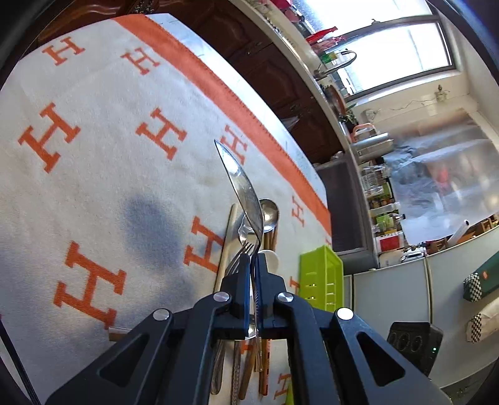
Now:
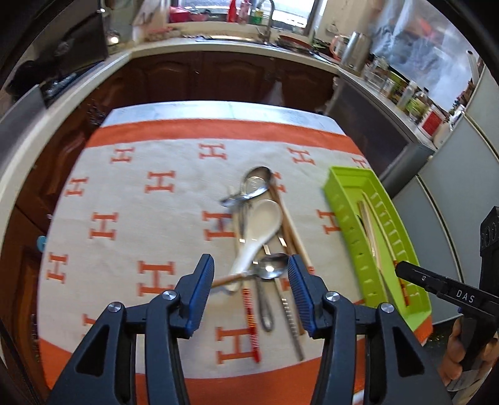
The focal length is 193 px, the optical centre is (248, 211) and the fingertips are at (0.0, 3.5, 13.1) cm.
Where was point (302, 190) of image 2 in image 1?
[287, 248]
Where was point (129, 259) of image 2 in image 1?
[56, 227]
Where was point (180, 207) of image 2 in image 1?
[169, 189]
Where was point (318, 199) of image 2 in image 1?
[294, 265]
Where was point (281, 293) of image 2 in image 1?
[236, 359]
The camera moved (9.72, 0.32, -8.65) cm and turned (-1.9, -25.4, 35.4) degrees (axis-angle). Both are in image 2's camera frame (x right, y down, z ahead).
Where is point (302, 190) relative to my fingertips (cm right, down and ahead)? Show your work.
Same point in image 1: (287, 248)
Lens distortion: small
Corrected for the turn = (287, 248) rotated by (1.9, 25.4, -35.4) degrees = (403, 183)
Disparity in x = 403 − 302 = 101 px
Pixels from centre = 403 − 248 = 155 px
Depth = (focal length × move right − pixels from centre × move ahead) / disparity = (193 × 9.72 − 155 × (-8.65)) / 101 = (1875.96 − (-1340.75)) / 101 = 3216.71 / 101 = 31.8 cm
Right of the camera ≈ 9.3 cm
Down from the camera ≈ -3.6 cm
Offset = (right, down, depth) − fingertips = (9.3, -3.6, 31.8) − (0.0, 3.5, 13.1) = (9.3, -7.1, 18.7) cm
Between the fingers? no
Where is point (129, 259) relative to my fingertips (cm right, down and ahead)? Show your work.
Same point in image 1: (56, 227)
Lens distortion: large, but it mostly cancels out here
Corrected for the turn = (56, 227) rotated by (1.9, 25.4, -35.4) degrees = (206, 279)
Disparity in x = 206 − 129 = 77 px
Pixels from centre = 206 − 248 = -42 px
Depth = (focal length × move right − pixels from centre × move ahead) / disparity = (193 × 9.72 − (-42) × (-8.65)) / 77 = (1875.96 − 363.3) / 77 = 1512.66 / 77 = 19.6 cm
Right of the camera ≈ -14.4 cm
Down from the camera ≈ 5.8 cm
Offset = (right, down, depth) − fingertips = (-14.4, 5.8, 19.6) − (0.0, 3.5, 13.1) = (-14.4, 2.3, 6.5) cm
Between the fingers? no
